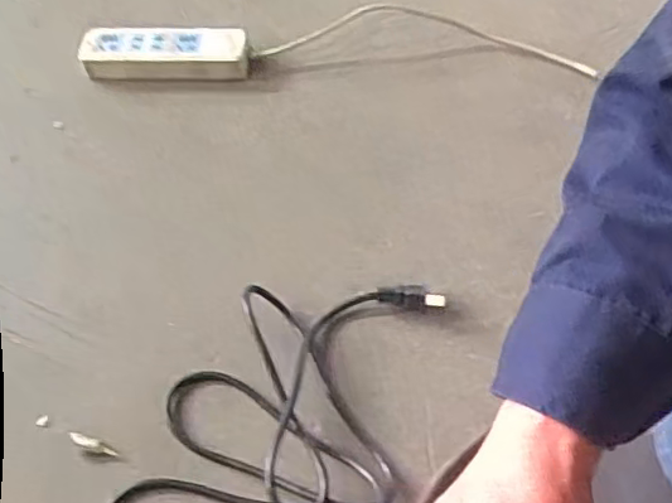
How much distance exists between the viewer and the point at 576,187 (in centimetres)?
32.1

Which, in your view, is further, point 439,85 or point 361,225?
point 439,85

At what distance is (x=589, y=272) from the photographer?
291 mm

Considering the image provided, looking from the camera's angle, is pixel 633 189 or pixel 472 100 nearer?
pixel 633 189

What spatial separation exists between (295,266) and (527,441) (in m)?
0.416

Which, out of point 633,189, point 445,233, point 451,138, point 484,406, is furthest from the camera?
point 451,138

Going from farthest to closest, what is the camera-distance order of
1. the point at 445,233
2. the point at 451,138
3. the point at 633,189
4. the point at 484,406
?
the point at 451,138 → the point at 445,233 → the point at 484,406 → the point at 633,189

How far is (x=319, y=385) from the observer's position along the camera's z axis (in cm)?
60.5

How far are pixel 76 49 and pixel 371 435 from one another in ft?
1.854

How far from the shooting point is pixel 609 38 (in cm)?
87.2

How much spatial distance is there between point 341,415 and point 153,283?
8.74 inches

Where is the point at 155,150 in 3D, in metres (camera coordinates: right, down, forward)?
(-0.187, -0.104, 0.766)

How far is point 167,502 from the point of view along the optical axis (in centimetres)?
55.6

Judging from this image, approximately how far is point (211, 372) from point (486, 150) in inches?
13.96

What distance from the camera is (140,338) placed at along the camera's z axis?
65.1 cm

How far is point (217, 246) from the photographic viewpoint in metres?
0.701

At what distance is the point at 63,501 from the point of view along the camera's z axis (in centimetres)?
56.4

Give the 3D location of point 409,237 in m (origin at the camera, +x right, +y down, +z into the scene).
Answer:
(0.068, -0.013, 0.685)

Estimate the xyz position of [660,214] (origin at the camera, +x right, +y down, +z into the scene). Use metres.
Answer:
(0.125, -0.014, 0.284)

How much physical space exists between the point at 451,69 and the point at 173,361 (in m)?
0.436

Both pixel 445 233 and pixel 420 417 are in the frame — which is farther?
pixel 445 233

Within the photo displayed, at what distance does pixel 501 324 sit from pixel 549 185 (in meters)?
0.168

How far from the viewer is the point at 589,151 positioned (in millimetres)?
329
